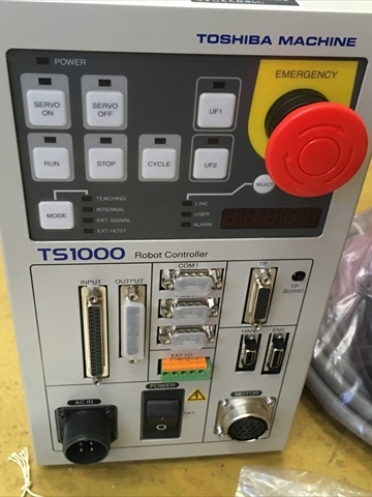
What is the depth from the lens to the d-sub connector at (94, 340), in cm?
29.7
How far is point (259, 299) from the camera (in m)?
0.30
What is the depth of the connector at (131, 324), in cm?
30.2
